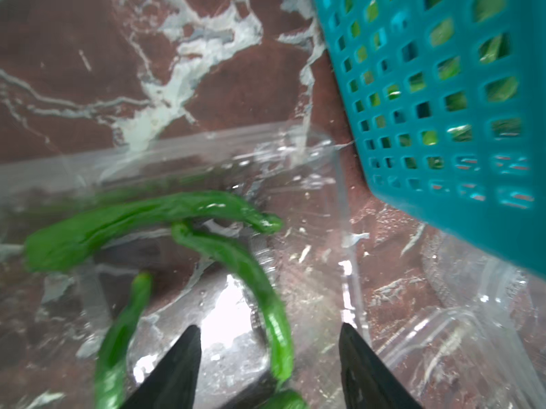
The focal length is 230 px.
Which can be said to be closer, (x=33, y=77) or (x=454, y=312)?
(x=33, y=77)

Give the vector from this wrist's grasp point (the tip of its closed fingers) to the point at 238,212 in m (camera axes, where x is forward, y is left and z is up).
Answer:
(0.024, 0.017, 0.046)

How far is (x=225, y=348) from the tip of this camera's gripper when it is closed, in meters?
0.05

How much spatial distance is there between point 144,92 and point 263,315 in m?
0.12

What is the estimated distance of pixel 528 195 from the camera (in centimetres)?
7.2

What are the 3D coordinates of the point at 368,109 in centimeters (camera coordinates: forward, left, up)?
(12.3, -5.1, 4.7)

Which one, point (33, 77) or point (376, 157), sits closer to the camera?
point (33, 77)

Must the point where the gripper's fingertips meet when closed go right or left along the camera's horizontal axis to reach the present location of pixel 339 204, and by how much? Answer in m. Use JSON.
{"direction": "right", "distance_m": 0.046}

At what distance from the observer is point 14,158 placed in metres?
0.09

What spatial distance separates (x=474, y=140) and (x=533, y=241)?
0.04 m

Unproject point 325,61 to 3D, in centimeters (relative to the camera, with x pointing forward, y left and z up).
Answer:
(14.3, -3.3, 8.3)

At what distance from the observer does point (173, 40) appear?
0.363ft

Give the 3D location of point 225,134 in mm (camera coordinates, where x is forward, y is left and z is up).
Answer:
(123, 26, 35)

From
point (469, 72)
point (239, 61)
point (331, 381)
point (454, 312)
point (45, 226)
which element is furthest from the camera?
point (454, 312)

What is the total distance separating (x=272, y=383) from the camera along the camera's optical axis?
0.477 feet

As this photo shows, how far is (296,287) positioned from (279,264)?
19 mm

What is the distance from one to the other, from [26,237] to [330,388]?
19.5 centimetres

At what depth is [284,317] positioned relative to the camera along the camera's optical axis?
12.9cm

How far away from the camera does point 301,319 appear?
15.0 cm

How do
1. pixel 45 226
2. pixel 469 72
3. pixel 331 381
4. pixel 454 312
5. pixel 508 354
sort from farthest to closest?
pixel 508 354 > pixel 454 312 > pixel 331 381 > pixel 45 226 > pixel 469 72

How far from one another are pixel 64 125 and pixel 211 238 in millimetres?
79

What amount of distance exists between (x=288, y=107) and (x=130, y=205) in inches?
3.82

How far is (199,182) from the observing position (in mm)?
120

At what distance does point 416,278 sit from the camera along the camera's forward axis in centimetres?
18.9

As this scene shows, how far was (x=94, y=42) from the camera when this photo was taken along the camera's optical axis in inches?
3.91

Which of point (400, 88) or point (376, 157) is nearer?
point (400, 88)

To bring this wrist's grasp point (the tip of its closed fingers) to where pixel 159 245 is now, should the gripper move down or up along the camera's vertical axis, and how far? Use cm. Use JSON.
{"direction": "up", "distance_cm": 3.1}
